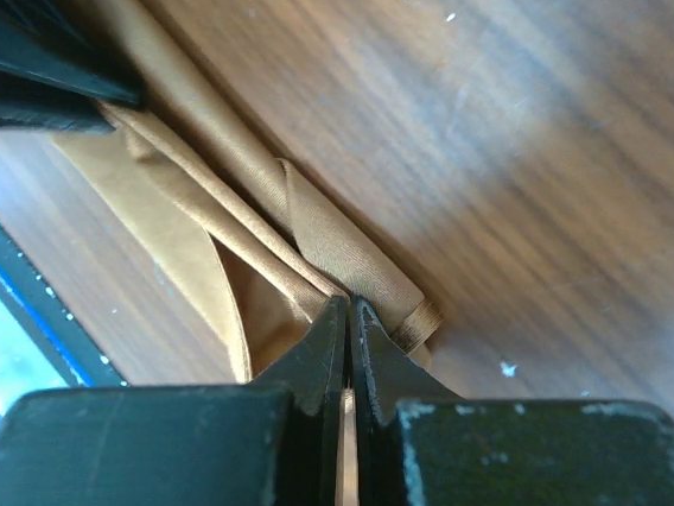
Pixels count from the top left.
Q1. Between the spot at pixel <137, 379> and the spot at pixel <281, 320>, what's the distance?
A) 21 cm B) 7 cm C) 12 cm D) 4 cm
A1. A

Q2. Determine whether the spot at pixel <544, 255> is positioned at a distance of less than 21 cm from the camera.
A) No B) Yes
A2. B

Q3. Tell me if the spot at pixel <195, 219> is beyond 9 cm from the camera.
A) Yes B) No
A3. A

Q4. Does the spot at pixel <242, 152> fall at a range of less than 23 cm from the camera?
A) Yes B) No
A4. A

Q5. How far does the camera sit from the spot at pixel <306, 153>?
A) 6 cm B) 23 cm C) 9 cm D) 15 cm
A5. D

